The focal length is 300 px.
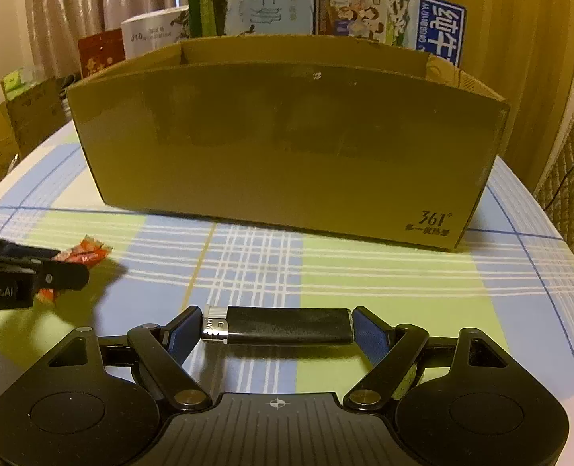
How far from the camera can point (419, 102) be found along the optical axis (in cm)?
14.8

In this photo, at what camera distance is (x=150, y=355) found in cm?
7.2

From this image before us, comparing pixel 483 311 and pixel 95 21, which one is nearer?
pixel 483 311

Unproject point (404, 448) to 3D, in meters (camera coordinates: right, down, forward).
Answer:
(0.022, 0.039, 0.040)

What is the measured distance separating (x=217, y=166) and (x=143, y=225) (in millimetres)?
96

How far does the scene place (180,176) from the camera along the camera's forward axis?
21.9 centimetres

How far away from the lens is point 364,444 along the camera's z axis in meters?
0.043

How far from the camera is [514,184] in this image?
31.0 centimetres

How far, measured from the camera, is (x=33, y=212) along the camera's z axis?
0.257 metres

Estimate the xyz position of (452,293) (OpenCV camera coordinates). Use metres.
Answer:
(0.121, 0.043, 0.190)

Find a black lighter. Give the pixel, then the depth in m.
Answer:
(278, 325), 0.133 m

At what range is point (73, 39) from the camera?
1055 mm

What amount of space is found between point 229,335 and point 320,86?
0.140 metres

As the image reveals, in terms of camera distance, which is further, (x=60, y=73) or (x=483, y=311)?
(x=60, y=73)

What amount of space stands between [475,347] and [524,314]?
0.526 ft

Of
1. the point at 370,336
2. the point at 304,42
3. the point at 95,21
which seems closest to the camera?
the point at 370,336

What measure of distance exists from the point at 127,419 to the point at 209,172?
18.9cm

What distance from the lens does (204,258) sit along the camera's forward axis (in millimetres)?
216
